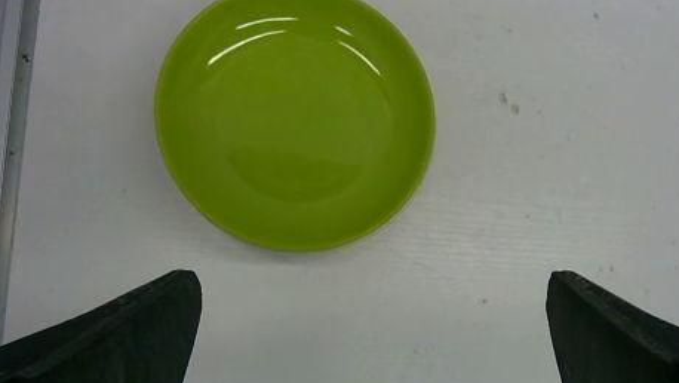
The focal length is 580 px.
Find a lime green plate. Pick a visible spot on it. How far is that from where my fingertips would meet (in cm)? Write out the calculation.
Where the fingertips would meet: at (370, 284), depth ≈ 14.9 cm
Lime green plate: at (297, 116), depth ≈ 34.9 cm
Ahead = object depth − fingertip depth = 34.9 − 14.9 = 20.0 cm
Right of the fingertips ≈ -5.2 cm
Down from the fingertips ≈ -7.9 cm
Straight-line distance = √(ahead² + right² + down²) = √(20.0² + (-5.2)² + (-7.9)²) = 22.1 cm
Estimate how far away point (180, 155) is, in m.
0.321
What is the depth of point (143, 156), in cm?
34.4
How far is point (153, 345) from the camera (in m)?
0.122
